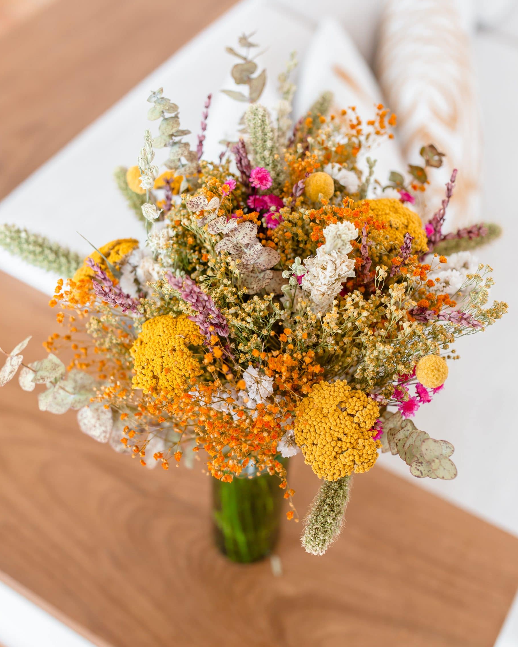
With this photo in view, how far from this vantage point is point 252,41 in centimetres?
138

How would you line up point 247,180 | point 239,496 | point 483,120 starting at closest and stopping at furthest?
point 247,180, point 239,496, point 483,120

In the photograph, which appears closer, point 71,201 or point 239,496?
point 239,496

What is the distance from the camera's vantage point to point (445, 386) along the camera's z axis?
1367 millimetres

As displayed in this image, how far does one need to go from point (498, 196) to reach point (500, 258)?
212 millimetres

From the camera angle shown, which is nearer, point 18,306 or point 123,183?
point 123,183

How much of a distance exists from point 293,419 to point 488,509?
2.65ft

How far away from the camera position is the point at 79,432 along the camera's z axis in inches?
42.1

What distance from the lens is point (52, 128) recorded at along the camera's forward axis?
4.83ft

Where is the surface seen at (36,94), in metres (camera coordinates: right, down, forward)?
(-0.55, -0.56, 1.52)

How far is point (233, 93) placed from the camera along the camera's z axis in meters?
0.65

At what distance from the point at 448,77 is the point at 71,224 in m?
0.89

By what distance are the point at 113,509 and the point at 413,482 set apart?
0.51m

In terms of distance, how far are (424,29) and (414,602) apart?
1.23 meters

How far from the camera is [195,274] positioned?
59 centimetres

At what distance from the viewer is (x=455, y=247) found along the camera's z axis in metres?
0.75

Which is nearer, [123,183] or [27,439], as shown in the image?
[123,183]

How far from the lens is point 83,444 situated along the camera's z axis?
1.06 meters

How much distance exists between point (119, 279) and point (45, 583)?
0.53 metres

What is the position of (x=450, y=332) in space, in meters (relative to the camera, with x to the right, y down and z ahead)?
(0.17, 0.01, 0.55)

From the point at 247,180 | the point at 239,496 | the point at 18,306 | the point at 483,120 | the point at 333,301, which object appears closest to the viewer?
the point at 333,301

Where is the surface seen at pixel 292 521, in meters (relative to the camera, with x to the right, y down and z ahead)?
(0.06, 0.33, 1.03)

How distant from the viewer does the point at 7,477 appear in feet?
3.30
